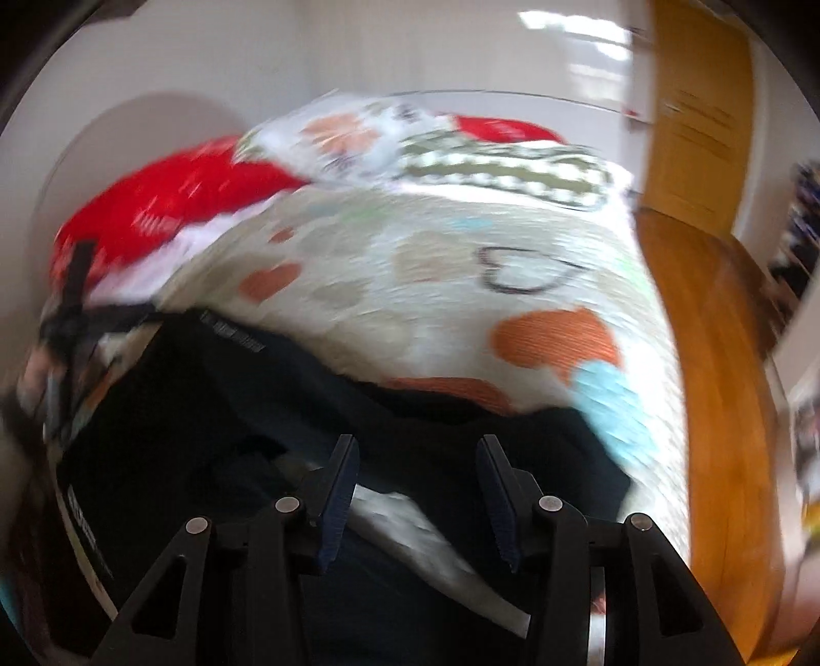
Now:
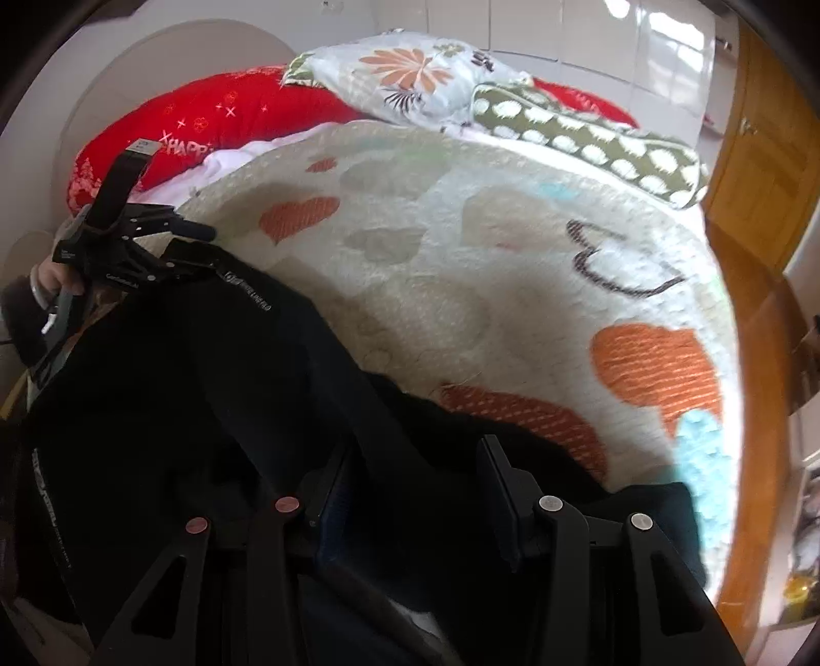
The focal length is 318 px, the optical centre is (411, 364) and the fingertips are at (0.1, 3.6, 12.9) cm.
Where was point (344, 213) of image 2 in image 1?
[306, 274]
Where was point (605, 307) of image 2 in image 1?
[506, 306]
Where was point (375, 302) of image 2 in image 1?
[338, 335]
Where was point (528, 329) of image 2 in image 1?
[445, 334]
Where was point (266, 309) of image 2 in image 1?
[257, 351]
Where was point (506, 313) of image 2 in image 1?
[429, 326]
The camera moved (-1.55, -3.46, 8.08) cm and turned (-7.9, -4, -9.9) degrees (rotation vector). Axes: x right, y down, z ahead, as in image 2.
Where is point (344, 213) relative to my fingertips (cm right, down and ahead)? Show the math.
Same point in image 1: (306, 274)
Lens distortion: too large to triangulate
Depth by eye ≈ 27.9 cm
Right of the camera ≈ -6.5 cm
Down from the camera ≈ -14.7 cm
From the fingertips = (right, down, depth) - fingertips = (-6.5, -14.7, 27.9) - (0.1, 3.6, 12.9) = (-6.6, -18.3, 15.0) cm
Between the fingers? no
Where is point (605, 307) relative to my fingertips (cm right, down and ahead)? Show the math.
Same point in image 1: (506, 306)
Lens distortion: too large to triangulate
Depth by eye ≈ 18.7 cm
Right of the camera ≈ 13.3 cm
Down from the camera ≈ -3.9 cm
From the fingertips = (right, down, depth) - fingertips = (13.3, -3.9, 18.7) - (0.1, 3.6, 12.9) = (13.2, -7.5, 5.8) cm
Between the fingers? no
